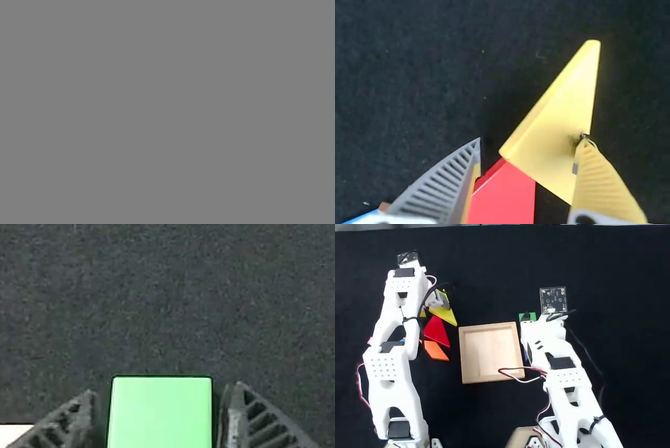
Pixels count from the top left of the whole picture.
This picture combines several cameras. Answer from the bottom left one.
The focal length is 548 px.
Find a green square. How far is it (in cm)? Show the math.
Pixel: (159, 428)
Opposite edges: (109, 428), (212, 428)
Size in the image = 212 - 109 = 103 px
Real size ≈ 3.5 cm
Depth = focal length * real size / size in the image = 548 * 3.5 / 103 = 18.6 cm
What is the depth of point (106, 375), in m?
0.208
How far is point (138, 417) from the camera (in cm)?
18.8
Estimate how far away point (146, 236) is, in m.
0.236
